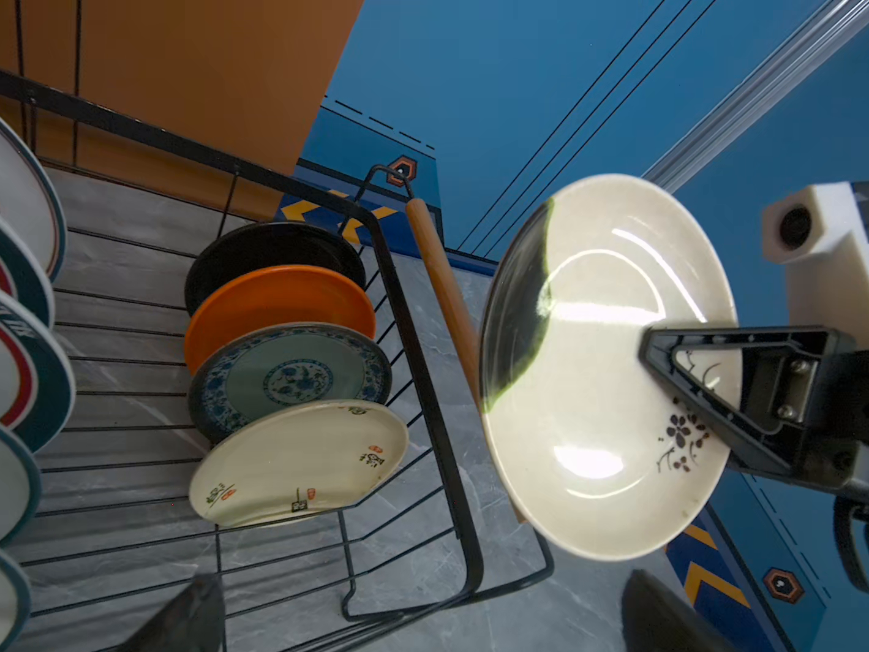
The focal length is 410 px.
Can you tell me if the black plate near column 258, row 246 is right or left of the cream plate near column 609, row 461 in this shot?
left
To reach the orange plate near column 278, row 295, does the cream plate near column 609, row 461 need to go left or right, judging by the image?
left
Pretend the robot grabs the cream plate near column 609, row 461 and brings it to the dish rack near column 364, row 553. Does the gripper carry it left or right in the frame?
left
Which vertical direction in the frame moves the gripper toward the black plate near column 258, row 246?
up
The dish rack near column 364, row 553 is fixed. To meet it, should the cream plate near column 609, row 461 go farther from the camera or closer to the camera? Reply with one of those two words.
farther
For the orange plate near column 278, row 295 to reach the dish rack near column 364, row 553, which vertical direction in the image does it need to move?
down
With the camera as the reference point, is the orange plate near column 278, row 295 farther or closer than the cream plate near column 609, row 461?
farther
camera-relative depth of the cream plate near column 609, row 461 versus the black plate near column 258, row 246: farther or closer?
closer
